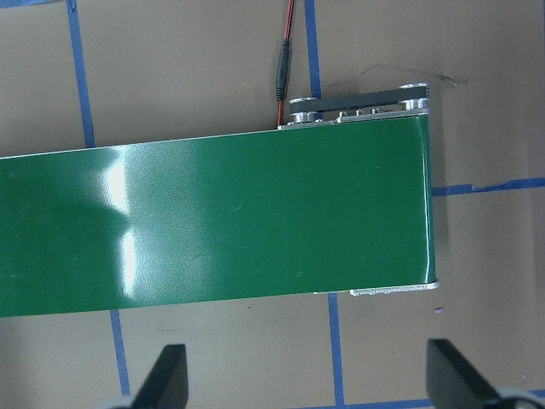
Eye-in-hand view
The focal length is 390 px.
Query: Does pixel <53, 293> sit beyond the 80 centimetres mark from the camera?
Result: no
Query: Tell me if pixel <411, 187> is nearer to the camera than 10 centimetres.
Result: no
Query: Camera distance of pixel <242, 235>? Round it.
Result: 37 centimetres
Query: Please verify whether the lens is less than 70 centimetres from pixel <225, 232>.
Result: yes
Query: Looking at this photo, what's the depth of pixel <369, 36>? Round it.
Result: 40 centimetres
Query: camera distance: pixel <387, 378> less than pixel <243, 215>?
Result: no
